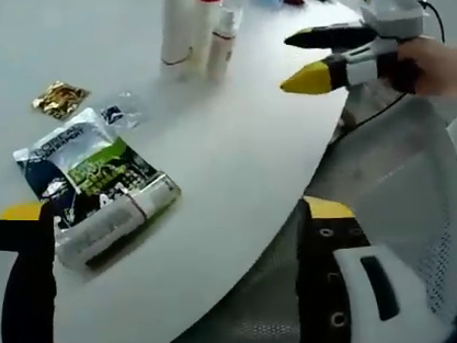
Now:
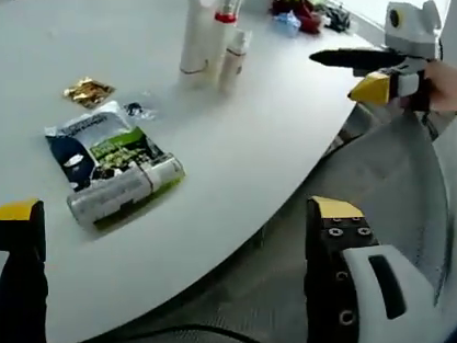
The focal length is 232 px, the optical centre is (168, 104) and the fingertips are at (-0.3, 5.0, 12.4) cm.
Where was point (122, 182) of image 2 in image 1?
[109, 216]
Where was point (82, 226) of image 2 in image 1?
[72, 269]
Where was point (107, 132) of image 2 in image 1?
[86, 148]
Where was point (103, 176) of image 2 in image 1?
[87, 207]
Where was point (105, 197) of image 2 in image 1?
[92, 238]
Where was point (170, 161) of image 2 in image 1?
[161, 179]
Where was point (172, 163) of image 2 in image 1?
[164, 182]
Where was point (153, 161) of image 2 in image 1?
[143, 180]
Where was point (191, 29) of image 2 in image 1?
[170, 12]
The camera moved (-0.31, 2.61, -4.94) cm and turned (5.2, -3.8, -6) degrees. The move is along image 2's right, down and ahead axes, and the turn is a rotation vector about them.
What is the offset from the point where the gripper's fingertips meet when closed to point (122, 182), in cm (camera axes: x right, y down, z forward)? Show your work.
In image 1: (109, 216)
Lens distortion: too large to triangulate
Depth ≈ 21.2 cm
Right of the camera ≈ -4.5 cm
Down from the camera ≈ 7.6 cm
Offset = (right, down, depth) − fingertips = (-4.5, 7.6, 21.2) − (-0.3, 5.0, 12.4) = (-4.2, 2.6, 8.8) cm
Is that point where the fingertips would close? no
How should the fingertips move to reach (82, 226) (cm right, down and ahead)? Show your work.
In image 1: (72, 269)
Lens distortion: too large to triangulate
Depth ≈ 19.7 cm
Right of the camera ≈ -8.6 cm
Down from the camera ≈ 12.2 cm
Offset = (right, down, depth) − fingertips = (-8.6, 12.2, 19.7) − (-0.3, 5.0, 12.4) = (-8.3, 7.2, 7.3) cm
Is that point where the fingertips would close? no
